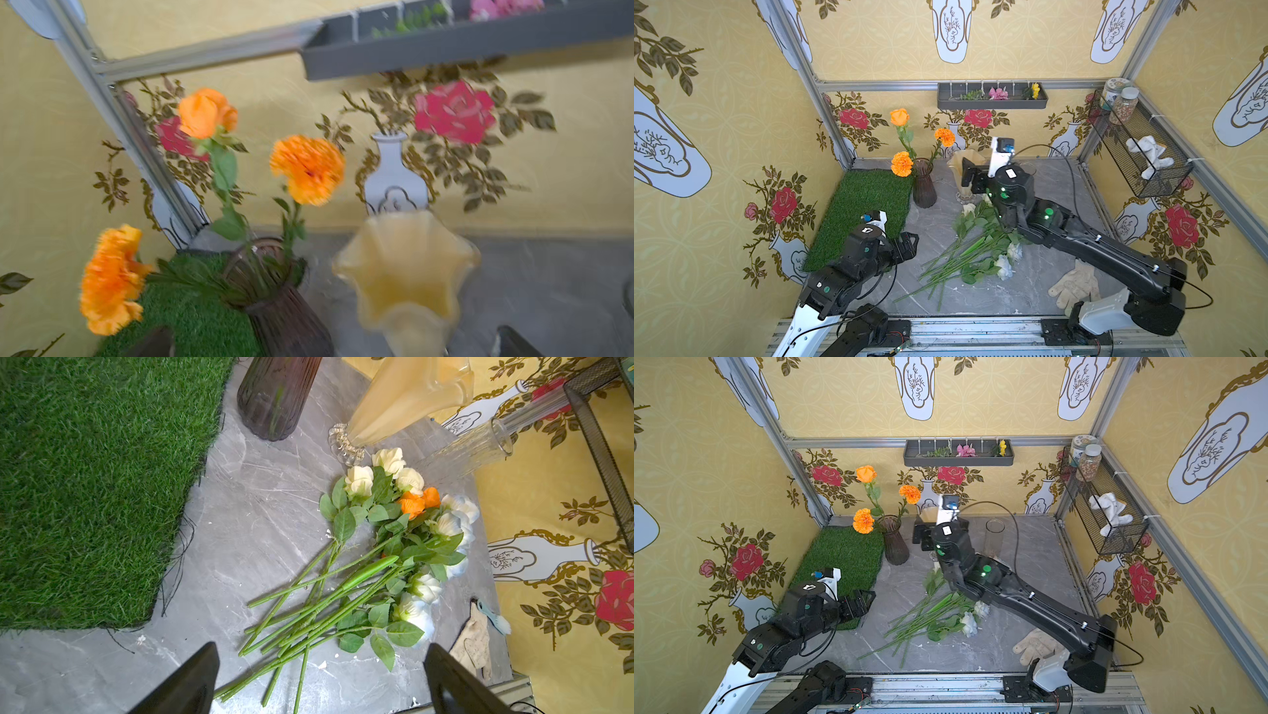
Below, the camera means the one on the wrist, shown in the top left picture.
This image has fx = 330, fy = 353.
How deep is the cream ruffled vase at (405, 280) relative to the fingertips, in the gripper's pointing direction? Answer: 23.2 cm
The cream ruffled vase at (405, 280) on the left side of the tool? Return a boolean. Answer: false
